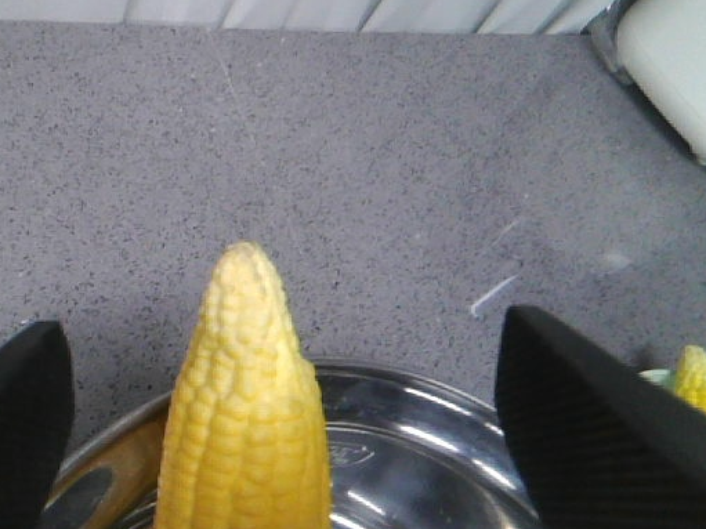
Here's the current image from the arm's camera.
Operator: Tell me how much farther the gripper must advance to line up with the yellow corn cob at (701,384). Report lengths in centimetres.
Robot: The yellow corn cob at (701,384) lies ahead of the gripper tips, along the gripper axis, by 22.2 centimeters.
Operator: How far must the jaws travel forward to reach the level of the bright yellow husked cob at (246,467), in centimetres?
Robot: The along-axis distance from the fingertips to the bright yellow husked cob at (246,467) works out to 1.7 centimeters.
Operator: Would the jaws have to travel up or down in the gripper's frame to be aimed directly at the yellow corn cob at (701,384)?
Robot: In the end effector's frame, the vertical direction toward the yellow corn cob at (701,384) is down.
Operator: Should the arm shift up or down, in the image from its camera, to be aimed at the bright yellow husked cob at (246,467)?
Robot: Going by the hand-eye camera, the hand must shift toward the bright yellow husked cob at (246,467) down.
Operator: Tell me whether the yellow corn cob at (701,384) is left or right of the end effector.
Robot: The yellow corn cob at (701,384) lies to the gripper's right.
